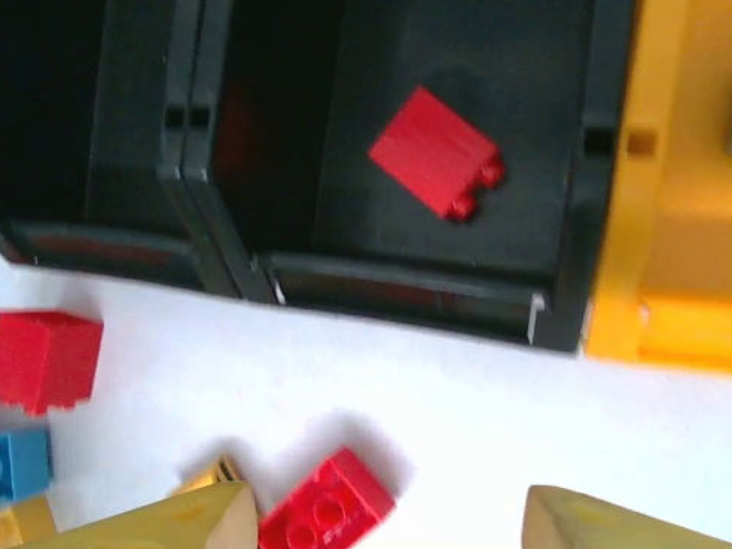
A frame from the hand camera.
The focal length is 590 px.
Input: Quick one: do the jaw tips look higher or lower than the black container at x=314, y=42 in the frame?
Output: In the frame, the jaw tips appear lower than the black container at x=314, y=42.
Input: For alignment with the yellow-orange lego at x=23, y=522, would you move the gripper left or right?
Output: Hmm, left.
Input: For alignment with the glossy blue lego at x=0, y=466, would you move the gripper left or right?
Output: Hmm, left.
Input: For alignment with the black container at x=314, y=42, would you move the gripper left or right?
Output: Hmm, left.
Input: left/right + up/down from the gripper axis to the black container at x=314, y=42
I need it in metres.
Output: The in-plane displacement from the gripper axis to the black container at x=314, y=42 amounts to 0.03 m to the left and 0.06 m up.
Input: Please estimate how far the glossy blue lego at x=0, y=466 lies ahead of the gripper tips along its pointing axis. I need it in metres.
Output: It's 0.14 m.
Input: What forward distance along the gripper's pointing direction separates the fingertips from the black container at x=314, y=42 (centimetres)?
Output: Approx. 17 cm.
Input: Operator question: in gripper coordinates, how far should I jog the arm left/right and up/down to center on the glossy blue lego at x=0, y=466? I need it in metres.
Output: In the tool frame, pointing the fingers straight at the glossy blue lego at x=0, y=466 calls for a shift of 0.18 m to the left and 0.12 m down.
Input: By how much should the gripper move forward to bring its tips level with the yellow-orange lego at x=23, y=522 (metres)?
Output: 0.13 m in the pointing direction.
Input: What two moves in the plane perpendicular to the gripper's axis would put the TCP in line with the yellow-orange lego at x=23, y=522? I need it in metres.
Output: Move 0.17 m to the left and 0.15 m down.
